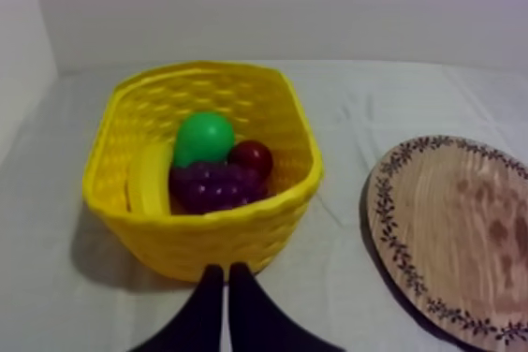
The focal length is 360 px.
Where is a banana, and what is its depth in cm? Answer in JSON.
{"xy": [150, 176], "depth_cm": 35.3}
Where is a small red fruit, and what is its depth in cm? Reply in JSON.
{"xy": [252, 155], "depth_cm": 36.8}
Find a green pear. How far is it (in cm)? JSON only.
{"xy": [204, 139], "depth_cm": 37.0}
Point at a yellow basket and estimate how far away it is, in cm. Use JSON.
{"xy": [183, 240], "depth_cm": 24.3}
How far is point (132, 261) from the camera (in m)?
0.333
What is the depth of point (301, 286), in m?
0.306
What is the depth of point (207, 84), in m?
0.407
